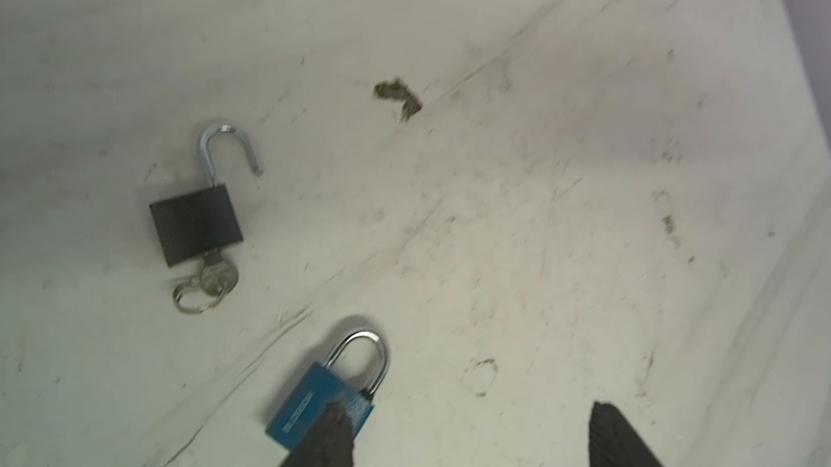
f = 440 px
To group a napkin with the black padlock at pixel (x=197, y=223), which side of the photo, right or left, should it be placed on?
Left.
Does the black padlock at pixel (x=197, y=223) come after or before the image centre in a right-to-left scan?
After.
